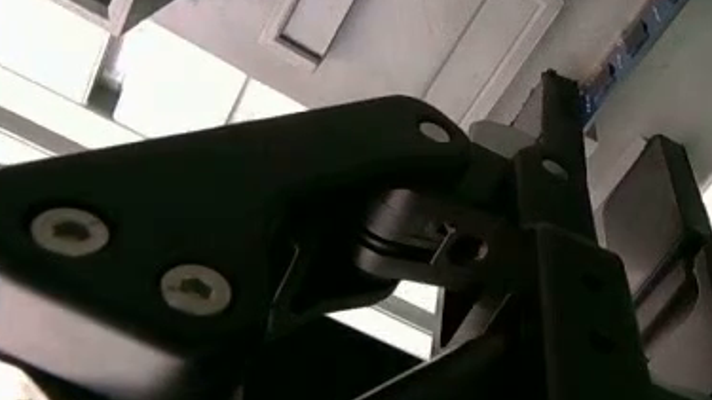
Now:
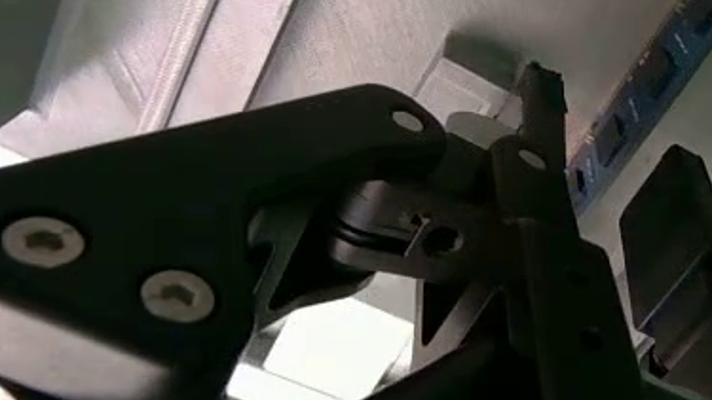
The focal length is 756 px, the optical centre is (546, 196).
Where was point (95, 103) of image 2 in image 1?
out of view
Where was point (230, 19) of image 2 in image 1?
out of view
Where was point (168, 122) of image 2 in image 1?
[294, 6]
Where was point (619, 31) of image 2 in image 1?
out of view
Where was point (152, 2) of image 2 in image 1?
out of view
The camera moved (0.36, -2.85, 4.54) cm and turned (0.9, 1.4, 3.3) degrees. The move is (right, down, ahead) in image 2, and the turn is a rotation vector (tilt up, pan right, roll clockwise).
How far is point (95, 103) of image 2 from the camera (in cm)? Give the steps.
Match in image 1: out of view, so can't triangulate
Estimated depth ≈ 16.5 cm
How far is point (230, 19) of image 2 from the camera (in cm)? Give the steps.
Match in image 1: out of view, so can't triangulate
Estimated depth ≈ 14.7 cm
